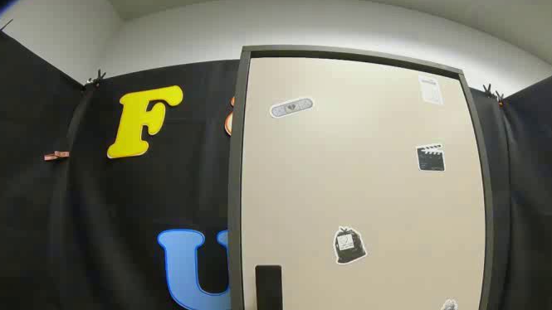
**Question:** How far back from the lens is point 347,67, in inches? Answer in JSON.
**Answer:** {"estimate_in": 15.9}

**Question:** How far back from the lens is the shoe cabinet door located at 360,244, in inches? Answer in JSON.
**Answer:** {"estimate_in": 12.2}

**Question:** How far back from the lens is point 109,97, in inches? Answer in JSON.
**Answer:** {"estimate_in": 38.2}

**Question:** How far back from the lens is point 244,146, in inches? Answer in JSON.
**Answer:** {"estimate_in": 14.1}

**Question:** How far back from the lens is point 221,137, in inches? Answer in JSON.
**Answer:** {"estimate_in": 34.4}

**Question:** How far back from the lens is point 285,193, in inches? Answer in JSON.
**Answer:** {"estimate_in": 13.3}

